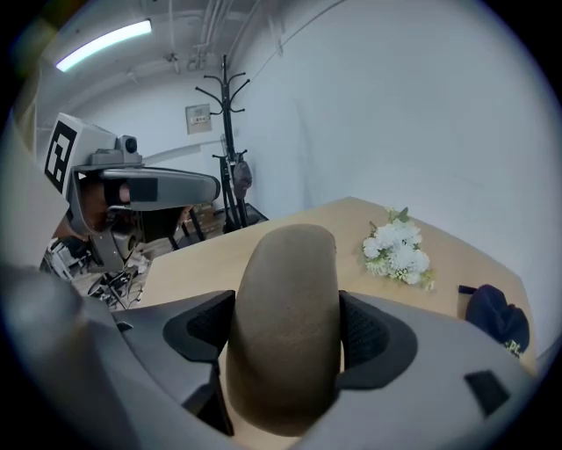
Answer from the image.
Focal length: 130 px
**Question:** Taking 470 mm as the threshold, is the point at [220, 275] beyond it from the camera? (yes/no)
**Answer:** No.

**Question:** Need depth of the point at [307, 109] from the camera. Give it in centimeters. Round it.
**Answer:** About 85 cm.

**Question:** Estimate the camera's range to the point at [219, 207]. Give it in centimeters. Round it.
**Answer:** Roughly 296 cm.

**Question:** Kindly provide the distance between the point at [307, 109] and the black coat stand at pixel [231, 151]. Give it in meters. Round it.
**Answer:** approx 0.70 m

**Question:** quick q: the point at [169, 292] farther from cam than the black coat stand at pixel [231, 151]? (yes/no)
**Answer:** No.

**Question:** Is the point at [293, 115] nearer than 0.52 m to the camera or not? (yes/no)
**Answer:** No.

